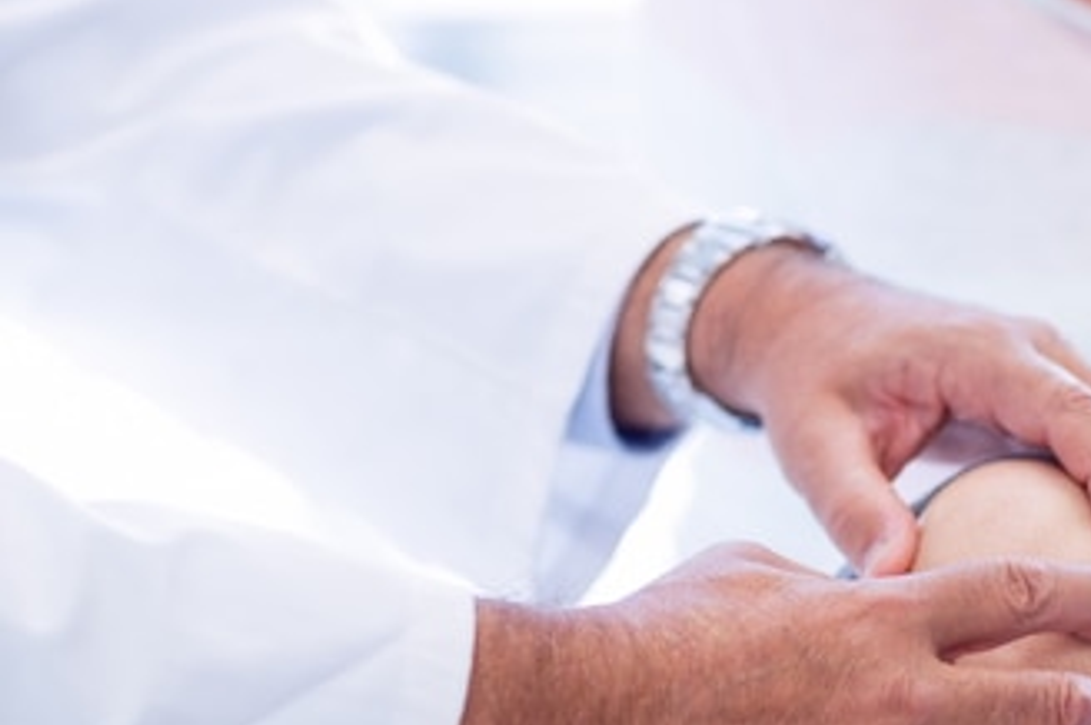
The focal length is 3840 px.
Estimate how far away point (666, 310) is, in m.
0.98
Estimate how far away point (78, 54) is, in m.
0.98
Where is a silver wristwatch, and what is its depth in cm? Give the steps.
Pixel: (686, 300)
Edges: (666, 404), (743, 211)
Size in pixels = √((743 - 666)² + (404 - 211)²) = 208 px
True size ≈ 5.3 cm
Depth = focal length × true size / size in pixels = 3840 × 5.3 / 208 = 97.8 cm
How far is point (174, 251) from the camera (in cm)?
98.0
